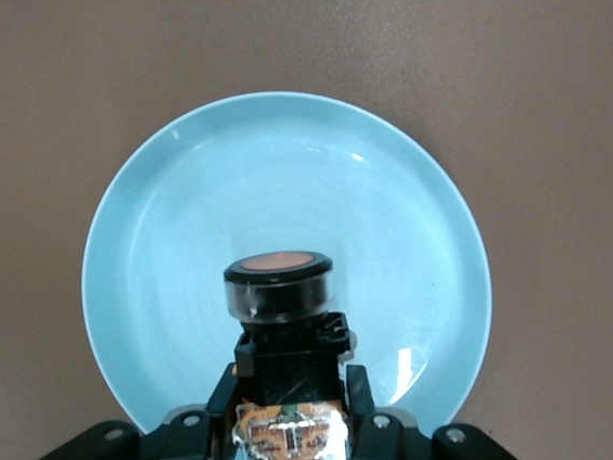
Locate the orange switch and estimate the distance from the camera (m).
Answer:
[284, 326], 0.129 m

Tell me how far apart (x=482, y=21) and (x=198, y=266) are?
171 mm

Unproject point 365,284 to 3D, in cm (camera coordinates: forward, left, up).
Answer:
(19.8, -2.8, -2.6)

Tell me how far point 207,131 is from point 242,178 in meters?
0.03

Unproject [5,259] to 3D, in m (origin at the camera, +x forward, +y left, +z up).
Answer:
(0.225, 0.158, -0.016)

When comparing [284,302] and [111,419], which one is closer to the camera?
[284,302]

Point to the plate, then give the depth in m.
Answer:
(168, 195), 0.202 m

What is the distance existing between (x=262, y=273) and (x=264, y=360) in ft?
0.09

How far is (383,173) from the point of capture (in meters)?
0.19

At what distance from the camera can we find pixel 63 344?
0.23 m

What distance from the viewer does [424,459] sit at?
10.5cm

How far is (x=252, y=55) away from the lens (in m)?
0.20

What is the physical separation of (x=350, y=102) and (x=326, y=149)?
0.03m

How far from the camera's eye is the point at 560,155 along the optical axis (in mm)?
184

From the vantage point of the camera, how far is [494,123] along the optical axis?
18.6 cm

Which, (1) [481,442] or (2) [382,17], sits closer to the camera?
(1) [481,442]

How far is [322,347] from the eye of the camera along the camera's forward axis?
5.12 inches

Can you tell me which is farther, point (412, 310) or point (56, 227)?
point (56, 227)

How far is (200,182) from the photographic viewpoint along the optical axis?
0.20 meters
